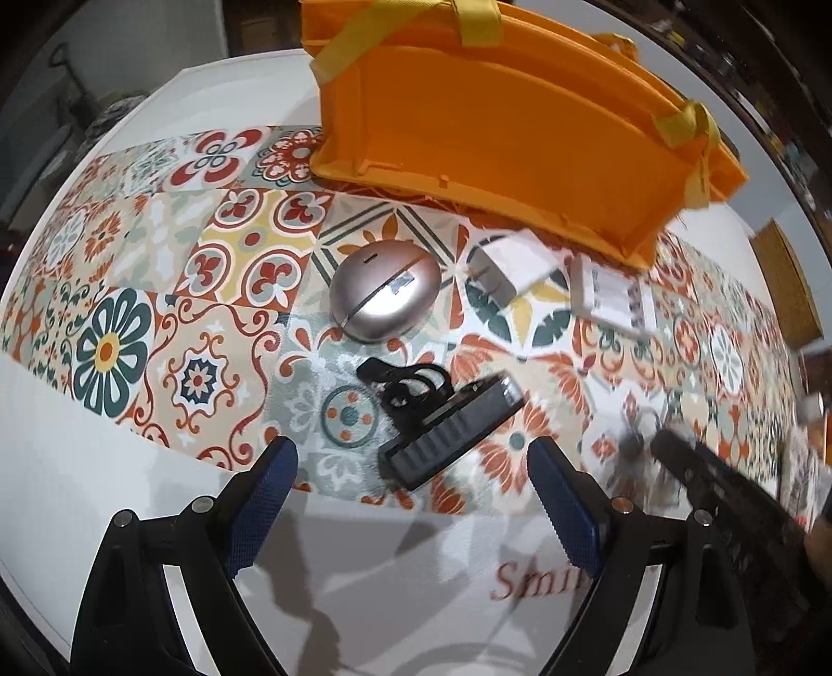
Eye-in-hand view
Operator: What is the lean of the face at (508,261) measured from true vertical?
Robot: Around 89 deg
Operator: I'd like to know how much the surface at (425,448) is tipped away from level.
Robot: Around 5 deg
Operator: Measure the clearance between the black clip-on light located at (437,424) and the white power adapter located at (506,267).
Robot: Around 51 mm
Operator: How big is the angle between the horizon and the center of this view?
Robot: Around 67 deg
